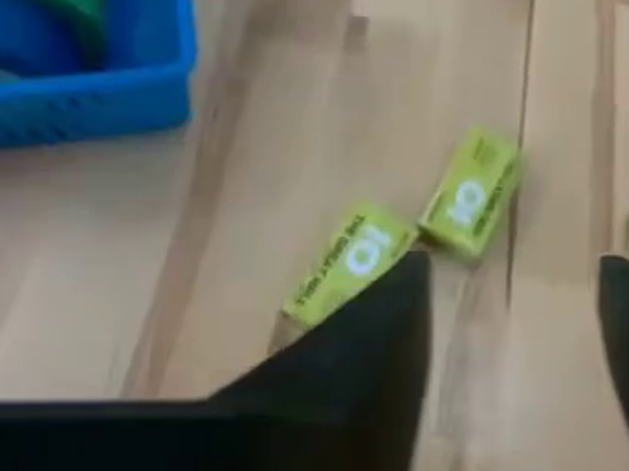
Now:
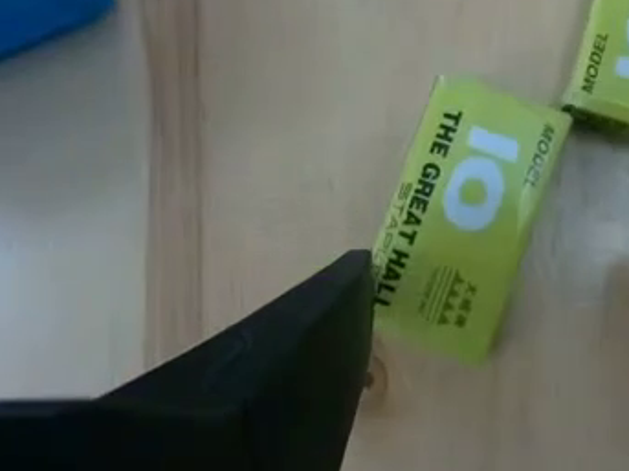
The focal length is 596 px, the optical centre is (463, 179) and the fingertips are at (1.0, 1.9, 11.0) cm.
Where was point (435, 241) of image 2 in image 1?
[336, 276]
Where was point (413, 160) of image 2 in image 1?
[334, 235]
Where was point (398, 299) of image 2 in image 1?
[310, 300]
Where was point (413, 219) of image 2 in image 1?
[328, 263]
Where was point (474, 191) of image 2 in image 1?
[362, 255]
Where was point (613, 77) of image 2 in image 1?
[444, 216]
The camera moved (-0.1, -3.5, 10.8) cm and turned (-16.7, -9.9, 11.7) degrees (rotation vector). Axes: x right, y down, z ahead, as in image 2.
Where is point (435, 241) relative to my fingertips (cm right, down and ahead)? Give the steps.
In image 1: (336, 276)
Lens distortion: small
Without the rotation = (336, 276) rotated by (16.7, 9.9, -11.7) degrees = (446, 114)
Disparity in y = 114 - 241 = -127 px
Pixels from centre = 114 - 179 = -65 px
Depth = (focal length * move down - pixels from centre * move ahead) / disparity = (596 * (-3.5) - (-65) * 10.8) / (-127) = (-2086 - (-702)) / (-127) = -1384 / (-127) = 10.9 cm
Right of the camera = (x - centre x) * depth / focal length = (435 - 463) * 10.9 / 596 = -0.5 cm
Down from the camera = (y - centre y) * depth / focal length = (241 - 179) * 10.9 / 596 = 1.1 cm
Offset = (right, down, depth) - fingertips = (-0.5, 1.1, 10.9) - (1.0, 1.9, 11.0) = (-1.5, -0.8, -0.1) cm
Between the fingers? yes
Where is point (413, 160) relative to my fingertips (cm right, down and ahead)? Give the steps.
In image 1: (334, 235)
Lens distortion: small
Without the rotation = (334, 235) rotated by (16.7, 9.9, -11.7) degrees = (434, 76)
Disparity in y = 76 - 160 = -84 px
Pixels from centre = 76 - 179 = -103 px
Depth = (focal length * move down - pixels from centre * move ahead) / disparity = (596 * (-3.5) - (-103) * 10.8) / (-84) = (-2086 - (-1112.4)) / (-84) = -973.6 / (-84) = 11.6 cm
Right of the camera = (x - centre x) * depth / focal length = (413 - 463) * 11.6 / 596 = -1.0 cm
Down from the camera = (y - centre y) * depth / focal length = (160 - 179) * 11.6 / 596 = -0.4 cm
Offset = (right, down, depth) - fingertips = (-1.0, -0.4, 11.6) - (1.0, 1.9, 11.0) = (-2.0, -2.3, 0.6) cm
Between the fingers? no
